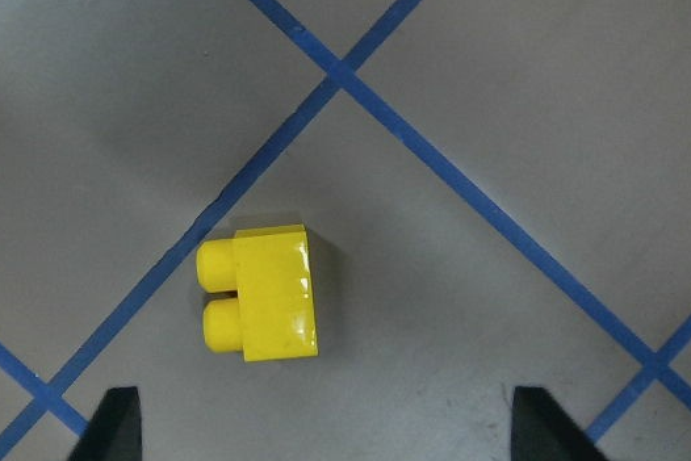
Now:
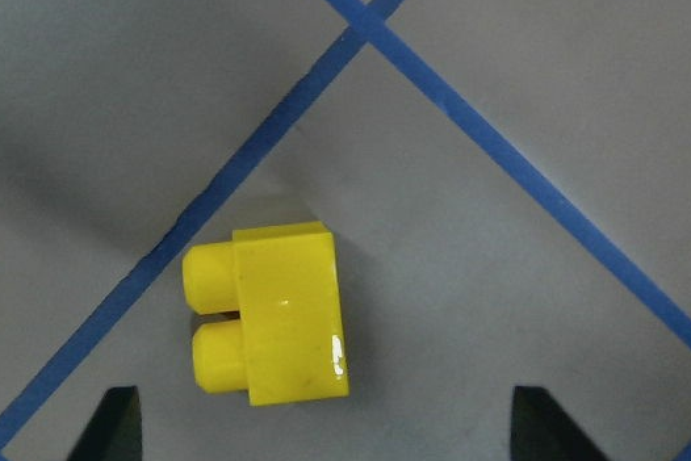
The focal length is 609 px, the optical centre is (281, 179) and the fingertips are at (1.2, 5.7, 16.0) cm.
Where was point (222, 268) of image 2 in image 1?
[225, 258]
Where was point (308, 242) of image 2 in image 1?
[289, 240]
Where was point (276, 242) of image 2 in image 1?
[265, 239]
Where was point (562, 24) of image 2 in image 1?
[495, 73]
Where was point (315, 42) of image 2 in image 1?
[301, 89]
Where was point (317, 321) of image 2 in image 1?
[294, 300]
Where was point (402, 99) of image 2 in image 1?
[368, 131]
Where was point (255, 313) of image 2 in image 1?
[249, 293]
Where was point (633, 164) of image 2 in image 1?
[555, 182]
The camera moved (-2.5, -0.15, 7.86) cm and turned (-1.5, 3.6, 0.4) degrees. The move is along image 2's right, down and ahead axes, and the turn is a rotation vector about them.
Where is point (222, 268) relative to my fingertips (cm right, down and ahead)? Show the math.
In image 1: (225, 258)
Lens distortion: small
With the camera's turn undone = (225, 258) rotated by (1.5, -3.6, -0.4) degrees = (187, 243)
Shift in x = 187 − 222 = -35 px
Pixels from centre = 187 − 281 = -94 px
Depth = (focal length × move right − pixels from centre × move ahead) / shift = (609 × (-2.5) − (-94) × 7.86) / (-35) = (-1522.5 − (-738.84)) / (-35) = -783.66 / (-35) = 22.4 cm
Right of the camera = (x − centre x) × depth / focal length = (222 − 281) × 22.4 / 609 = -2.2 cm
Down from the camera = (y − centre y) × depth / focal length = (268 − 179) × 22.4 / 609 = 3.3 cm
From the fingertips = (right, down, depth) − fingertips = (-2.2, 3.3, 22.4) − (1.2, 5.7, 16.0) = (-3.4, -2.4, 6.4) cm
If I closed now, would that point be between the fingertips? no
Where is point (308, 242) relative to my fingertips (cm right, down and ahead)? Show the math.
In image 1: (289, 240)
Lens distortion: small
With the camera's turn undone = (289, 240) rotated by (1.5, -3.6, -0.4) degrees = (251, 224)
Shift in x = 251 − 308 = -57 px
Pixels from centre = 251 − 281 = -30 px
Depth = (focal length × move right − pixels from centre × move ahead) / shift = (609 × (-2.5) − (-30) × 7.86) / (-57) = (-1522.5 − (-235.8)) / (-57) = -1286.7 / (-57) = 22.6 cm
Right of the camera = (x − centre x) × depth / focal length = (308 − 281) × 22.6 / 609 = 1.0 cm
Down from the camera = (y − centre y) × depth / focal length = (242 − 179) × 22.6 / 609 = 2.3 cm
From the fingertips = (right, down, depth) − fingertips = (1.0, 2.3, 22.6) − (1.2, 5.7, 16.0) = (-0.2, -3.4, 6.6) cm
If I closed now, would that point be between the fingertips? no
